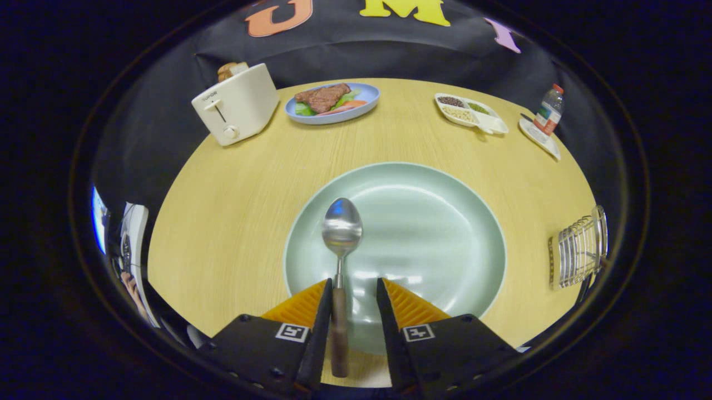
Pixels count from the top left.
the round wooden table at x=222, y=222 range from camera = 18 cm.
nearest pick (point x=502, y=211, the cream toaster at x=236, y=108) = Point x=502, y=211.
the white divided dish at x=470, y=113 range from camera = 28 cm.
